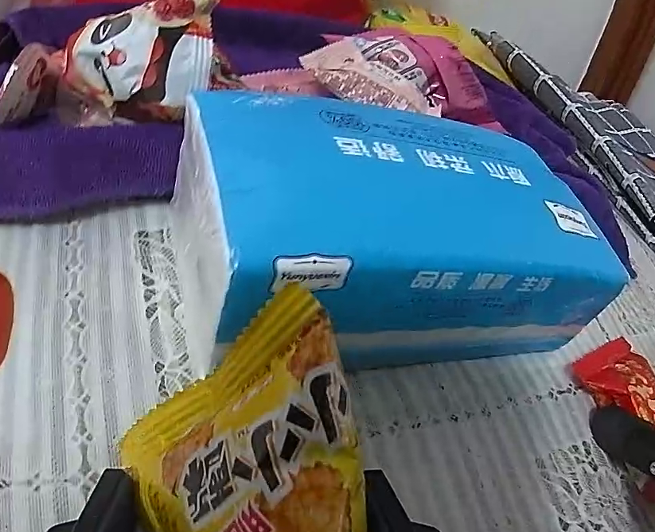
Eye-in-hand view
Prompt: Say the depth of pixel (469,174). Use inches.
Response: Close to 6.2 in.

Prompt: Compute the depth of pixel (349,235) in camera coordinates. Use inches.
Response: I'd estimate 4.7 in.

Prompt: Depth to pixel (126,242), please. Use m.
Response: Roughly 0.173 m from the viewpoint.

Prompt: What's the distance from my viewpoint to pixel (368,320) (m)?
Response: I'd say 0.135 m.

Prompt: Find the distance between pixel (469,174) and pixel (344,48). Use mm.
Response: Somewhere around 139 mm.

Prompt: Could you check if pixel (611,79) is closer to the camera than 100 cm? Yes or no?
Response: yes

